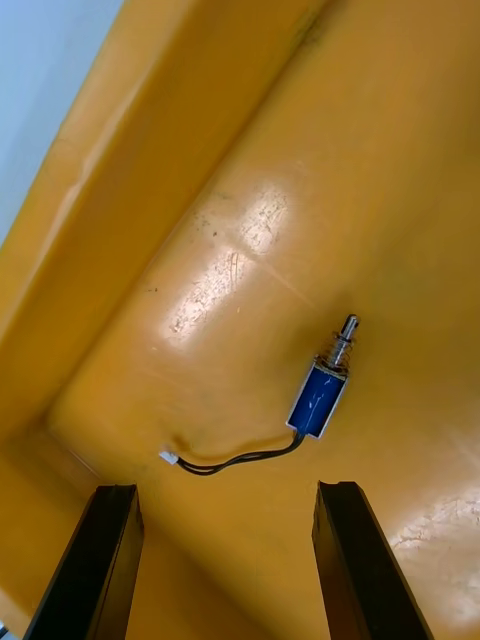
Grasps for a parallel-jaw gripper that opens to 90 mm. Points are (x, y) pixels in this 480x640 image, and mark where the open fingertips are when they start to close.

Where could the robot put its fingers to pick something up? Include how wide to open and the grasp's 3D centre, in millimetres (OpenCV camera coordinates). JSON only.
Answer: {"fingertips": [[278, 368], [363, 408]], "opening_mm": 38, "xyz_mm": [37, 32, 162]}

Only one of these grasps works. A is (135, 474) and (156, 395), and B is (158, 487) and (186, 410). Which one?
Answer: B

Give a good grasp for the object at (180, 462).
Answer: [[167, 470], [188, 435]]

